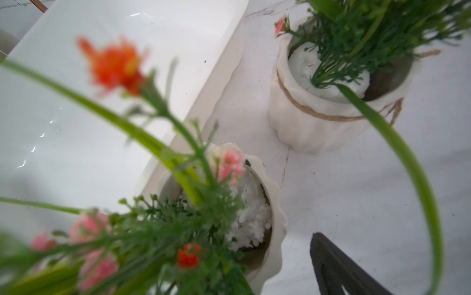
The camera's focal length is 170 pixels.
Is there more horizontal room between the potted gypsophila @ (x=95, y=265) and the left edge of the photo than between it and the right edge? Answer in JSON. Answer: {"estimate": "no"}
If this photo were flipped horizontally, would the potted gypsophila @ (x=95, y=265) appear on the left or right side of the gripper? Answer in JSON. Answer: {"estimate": "right"}
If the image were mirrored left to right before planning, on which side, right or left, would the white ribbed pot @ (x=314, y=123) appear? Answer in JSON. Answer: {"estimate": "left"}
